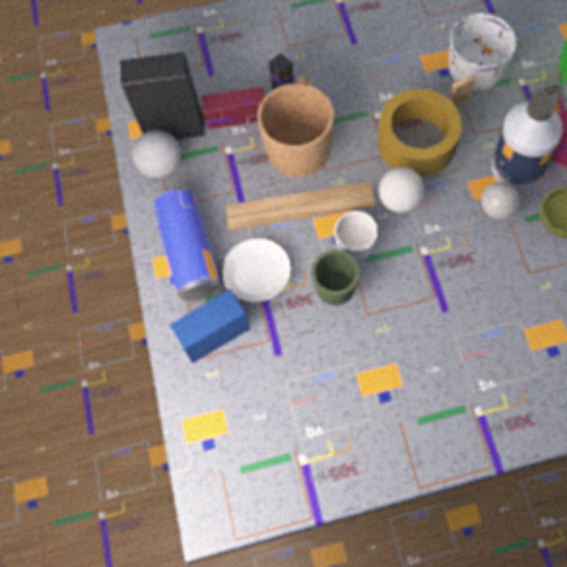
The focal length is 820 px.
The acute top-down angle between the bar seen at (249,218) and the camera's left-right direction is 9°.
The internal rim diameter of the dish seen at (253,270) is 8.0 cm.
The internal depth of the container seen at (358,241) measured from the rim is 2.9 cm.
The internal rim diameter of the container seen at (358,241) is 4.9 cm.
